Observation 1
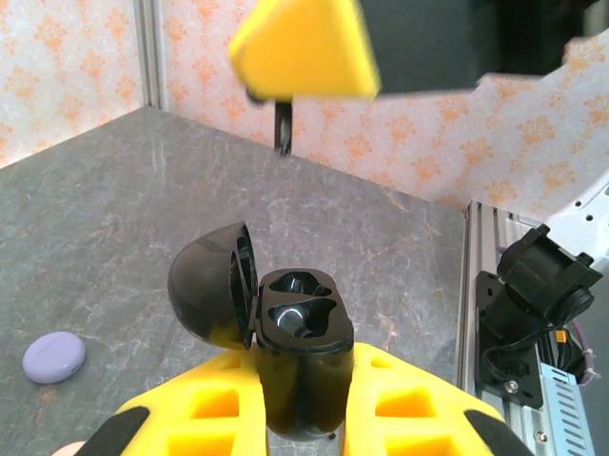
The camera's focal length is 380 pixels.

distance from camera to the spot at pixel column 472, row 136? 66.2 centimetres
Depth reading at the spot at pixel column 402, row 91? 10.4 centimetres
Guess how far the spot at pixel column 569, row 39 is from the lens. 11.0 centimetres
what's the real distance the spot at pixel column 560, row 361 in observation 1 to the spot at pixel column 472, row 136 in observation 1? 38.7 centimetres
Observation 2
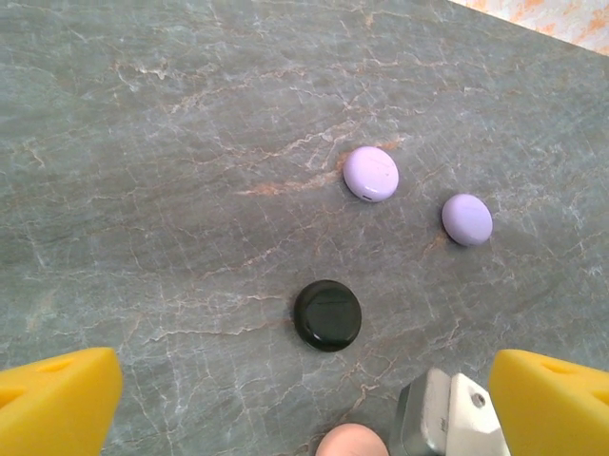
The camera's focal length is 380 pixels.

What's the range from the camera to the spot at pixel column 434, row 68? 42.7 centimetres
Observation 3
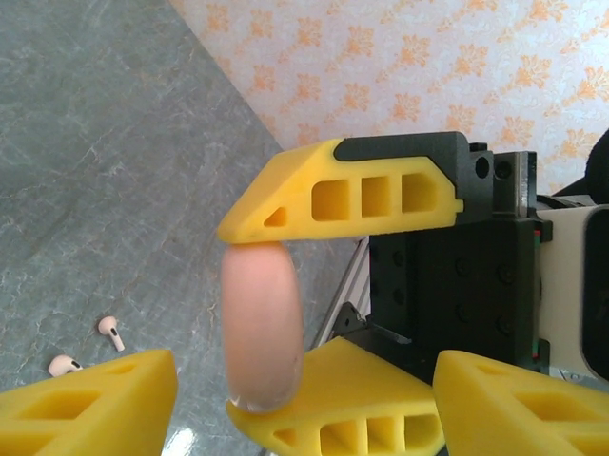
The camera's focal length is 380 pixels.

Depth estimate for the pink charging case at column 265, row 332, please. 8.7 centimetres
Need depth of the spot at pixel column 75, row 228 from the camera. 35.6 centimetres
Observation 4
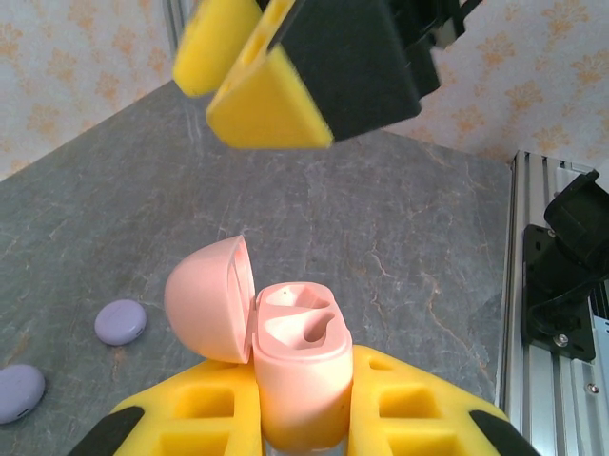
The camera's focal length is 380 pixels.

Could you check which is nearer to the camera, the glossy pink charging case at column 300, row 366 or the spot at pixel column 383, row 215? The glossy pink charging case at column 300, row 366
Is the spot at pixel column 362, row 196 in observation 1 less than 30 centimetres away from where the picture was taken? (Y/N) N
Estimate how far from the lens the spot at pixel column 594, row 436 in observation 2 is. 6.3 centimetres
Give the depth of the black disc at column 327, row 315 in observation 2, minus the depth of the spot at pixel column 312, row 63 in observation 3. -43.8 centimetres
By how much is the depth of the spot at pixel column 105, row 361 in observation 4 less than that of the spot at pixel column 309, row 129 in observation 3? 38.0 centimetres
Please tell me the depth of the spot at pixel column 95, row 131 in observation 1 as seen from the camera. 70.2 centimetres
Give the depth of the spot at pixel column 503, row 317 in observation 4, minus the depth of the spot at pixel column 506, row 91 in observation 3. -17.7 centimetres
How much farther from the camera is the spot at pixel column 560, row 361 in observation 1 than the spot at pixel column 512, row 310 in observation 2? 12.0 centimetres
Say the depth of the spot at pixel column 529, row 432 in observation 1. 37.9 centimetres
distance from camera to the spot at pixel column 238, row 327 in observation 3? 8.6 centimetres
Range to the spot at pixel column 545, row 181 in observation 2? 42.7 centimetres
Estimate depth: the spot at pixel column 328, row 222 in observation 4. 52.4 centimetres
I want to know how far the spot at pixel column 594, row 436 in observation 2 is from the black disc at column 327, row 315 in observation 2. 19.3 centimetres
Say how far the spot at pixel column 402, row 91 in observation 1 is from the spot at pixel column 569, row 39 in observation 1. 5.4 centimetres
